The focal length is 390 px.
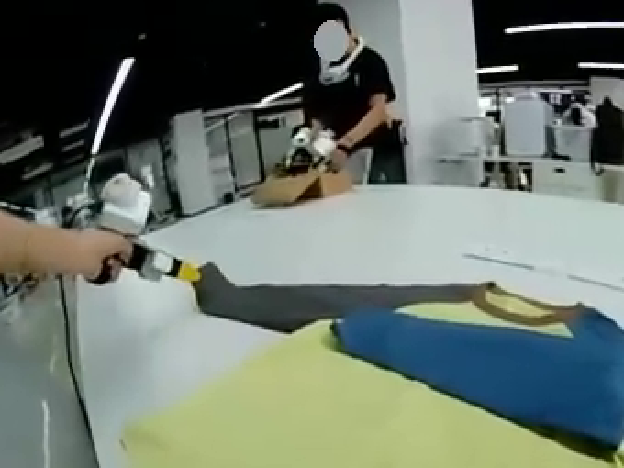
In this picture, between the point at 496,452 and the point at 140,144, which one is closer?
the point at 496,452

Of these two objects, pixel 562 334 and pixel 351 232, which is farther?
pixel 351 232

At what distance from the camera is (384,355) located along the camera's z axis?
332 millimetres

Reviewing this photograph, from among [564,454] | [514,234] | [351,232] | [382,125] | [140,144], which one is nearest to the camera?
[564,454]

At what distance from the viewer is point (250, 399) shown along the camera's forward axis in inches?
12.57

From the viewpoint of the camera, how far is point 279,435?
265 millimetres

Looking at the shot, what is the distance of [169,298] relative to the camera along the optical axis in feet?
2.24

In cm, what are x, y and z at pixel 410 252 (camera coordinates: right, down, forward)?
(16.3, 3.0, 63.4)

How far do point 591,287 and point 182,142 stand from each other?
19.683 feet

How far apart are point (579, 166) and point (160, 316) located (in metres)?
2.31

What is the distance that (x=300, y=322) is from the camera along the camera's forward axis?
1.507ft

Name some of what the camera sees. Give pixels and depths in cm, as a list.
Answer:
- grey sleeve [320, 300]: 51.1 cm

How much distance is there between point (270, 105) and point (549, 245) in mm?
5838

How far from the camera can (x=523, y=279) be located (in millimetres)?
449

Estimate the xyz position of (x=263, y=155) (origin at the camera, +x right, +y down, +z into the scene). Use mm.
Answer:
(-790, -1228, 5952)

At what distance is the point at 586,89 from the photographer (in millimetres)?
4671

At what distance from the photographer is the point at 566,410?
0.667 feet

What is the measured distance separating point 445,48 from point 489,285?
3.28 metres
